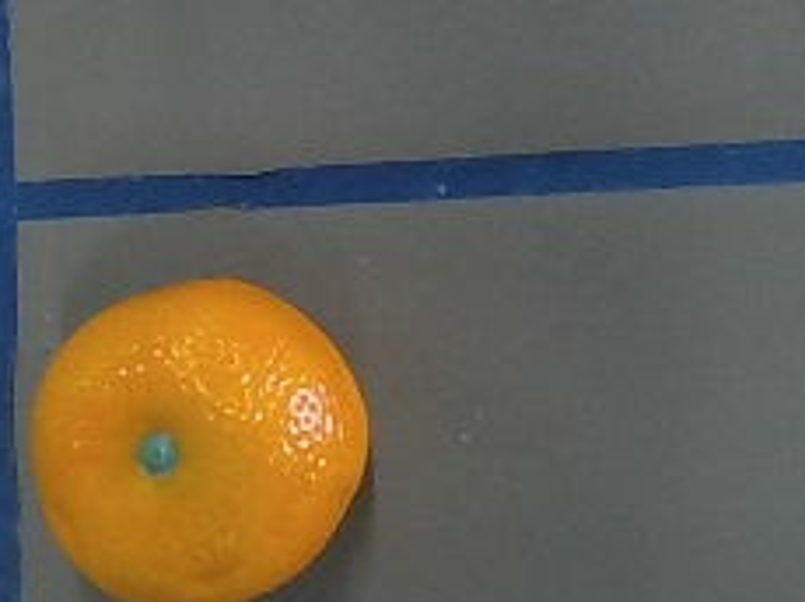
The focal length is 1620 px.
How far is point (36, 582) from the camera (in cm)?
40.4
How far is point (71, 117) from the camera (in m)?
0.41
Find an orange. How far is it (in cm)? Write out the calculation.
Location: (201, 418)
Edge pixels: (33, 446), (365, 446)
Span in pixels = 365 − 33 = 332 px
True span ≈ 7.3 cm
Distance from the camera = focal length × true span ÷ span in pixels = 1620 × 7.3 ÷ 332 = 35.6 cm
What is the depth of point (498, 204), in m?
0.39
